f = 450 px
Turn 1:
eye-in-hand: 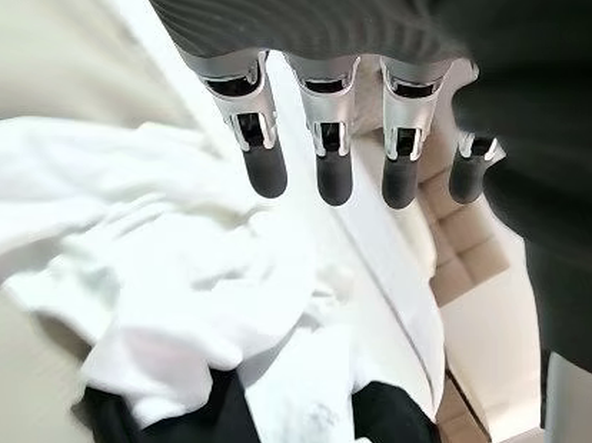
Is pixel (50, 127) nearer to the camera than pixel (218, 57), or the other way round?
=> Pixel (218, 57) is the nearer one.
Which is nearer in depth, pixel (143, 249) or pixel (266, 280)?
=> I'd say pixel (143, 249).
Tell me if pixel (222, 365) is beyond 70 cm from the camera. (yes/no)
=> no
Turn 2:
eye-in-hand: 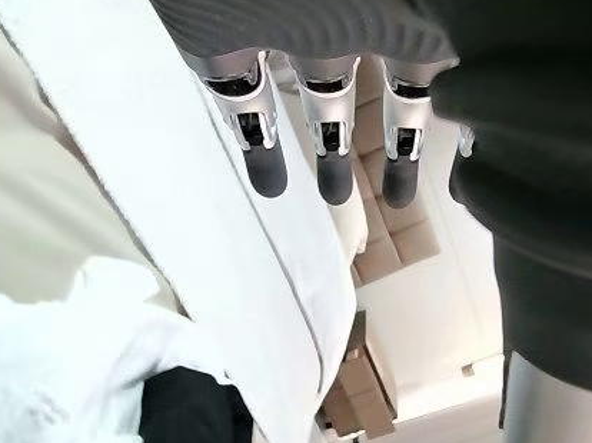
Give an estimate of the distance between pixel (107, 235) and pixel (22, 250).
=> approx 10.6 cm
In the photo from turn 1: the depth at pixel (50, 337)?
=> 21.8 cm.
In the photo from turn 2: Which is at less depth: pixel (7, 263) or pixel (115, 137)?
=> I'd say pixel (7, 263).
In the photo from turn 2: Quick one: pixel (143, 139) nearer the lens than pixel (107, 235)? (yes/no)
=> no
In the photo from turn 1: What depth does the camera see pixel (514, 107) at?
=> It's 5.3 cm away.
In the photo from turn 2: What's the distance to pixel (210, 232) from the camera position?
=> Approximately 67.5 cm.
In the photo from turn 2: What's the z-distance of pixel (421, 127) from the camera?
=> Looks like 14.4 cm.
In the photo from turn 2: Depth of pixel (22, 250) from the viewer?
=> The depth is 37.2 cm.
